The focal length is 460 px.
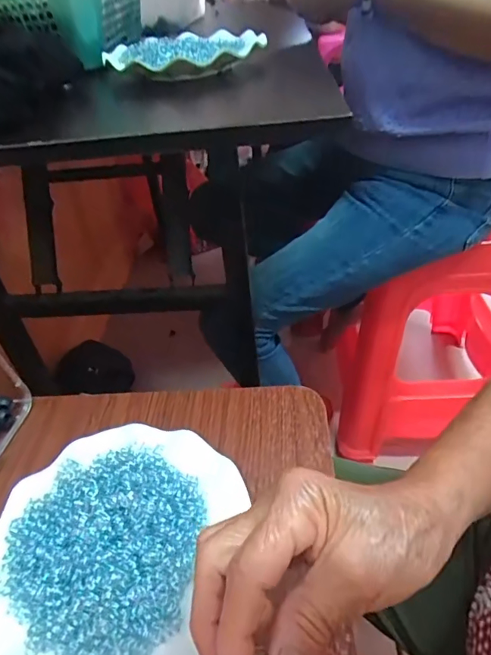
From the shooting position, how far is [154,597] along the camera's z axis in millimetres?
282

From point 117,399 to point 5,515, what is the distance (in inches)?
5.33

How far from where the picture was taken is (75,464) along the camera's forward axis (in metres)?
0.35

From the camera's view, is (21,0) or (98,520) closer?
(98,520)

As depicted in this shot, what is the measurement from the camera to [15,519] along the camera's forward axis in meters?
0.33

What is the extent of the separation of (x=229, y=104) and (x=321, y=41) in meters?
1.11

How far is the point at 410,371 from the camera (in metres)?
1.44

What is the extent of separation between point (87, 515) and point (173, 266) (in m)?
0.36

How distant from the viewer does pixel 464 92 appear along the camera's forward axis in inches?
21.69

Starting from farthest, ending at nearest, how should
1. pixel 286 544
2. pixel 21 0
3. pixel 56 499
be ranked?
pixel 21 0 → pixel 56 499 → pixel 286 544

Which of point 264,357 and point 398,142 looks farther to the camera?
point 264,357

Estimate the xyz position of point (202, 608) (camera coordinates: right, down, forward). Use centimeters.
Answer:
(-1.9, 12.7, 20.6)

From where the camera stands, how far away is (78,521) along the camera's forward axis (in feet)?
1.01

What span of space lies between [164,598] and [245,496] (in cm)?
8.1

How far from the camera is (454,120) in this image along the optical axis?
56.5cm

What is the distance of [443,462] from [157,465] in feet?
0.67

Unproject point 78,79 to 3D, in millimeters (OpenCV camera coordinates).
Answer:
(-218, -323, 596)

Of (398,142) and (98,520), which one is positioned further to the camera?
(398,142)

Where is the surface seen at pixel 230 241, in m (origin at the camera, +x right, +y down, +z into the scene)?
(-0.019, -0.110, 0.582)

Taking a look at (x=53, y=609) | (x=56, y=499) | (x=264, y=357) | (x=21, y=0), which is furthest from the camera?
(x=264, y=357)

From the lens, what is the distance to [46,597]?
28.5 centimetres

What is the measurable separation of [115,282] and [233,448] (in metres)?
1.29

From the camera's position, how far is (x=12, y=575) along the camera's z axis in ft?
0.98
